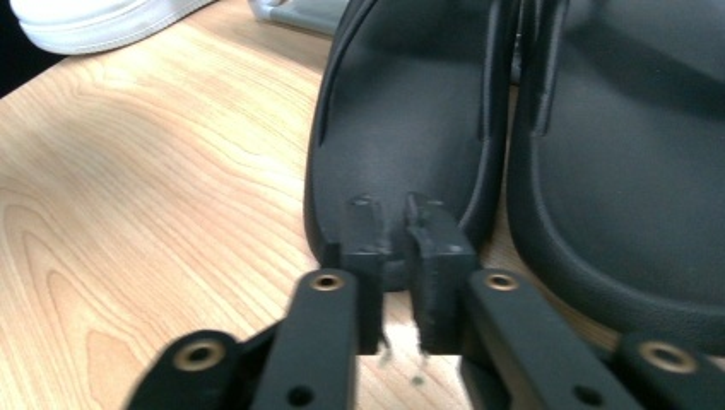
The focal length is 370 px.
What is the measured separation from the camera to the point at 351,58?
0.202 meters

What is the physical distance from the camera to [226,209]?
0.213 m

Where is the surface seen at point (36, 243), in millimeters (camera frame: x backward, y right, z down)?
(-230, -203, 24)

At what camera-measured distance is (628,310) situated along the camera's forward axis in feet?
0.321

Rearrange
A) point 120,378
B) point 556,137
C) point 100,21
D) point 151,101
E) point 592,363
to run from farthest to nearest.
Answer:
point 100,21, point 151,101, point 120,378, point 556,137, point 592,363

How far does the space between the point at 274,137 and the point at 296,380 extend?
20.8cm

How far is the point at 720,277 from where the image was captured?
0.098 metres

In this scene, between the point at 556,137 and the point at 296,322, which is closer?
the point at 296,322

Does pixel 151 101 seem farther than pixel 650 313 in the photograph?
Yes

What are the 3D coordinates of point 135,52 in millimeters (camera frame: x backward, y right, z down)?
(-356, -218, -147)

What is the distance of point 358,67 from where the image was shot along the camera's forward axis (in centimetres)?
19.8

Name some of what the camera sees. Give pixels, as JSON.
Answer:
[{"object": "flip-flops", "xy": [411, 110]}]

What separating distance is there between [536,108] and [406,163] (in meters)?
0.055

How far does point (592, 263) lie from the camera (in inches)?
4.15

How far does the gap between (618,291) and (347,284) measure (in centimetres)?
7.8

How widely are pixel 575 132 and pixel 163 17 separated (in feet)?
1.282

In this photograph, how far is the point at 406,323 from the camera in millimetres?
154

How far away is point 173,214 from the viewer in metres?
0.220
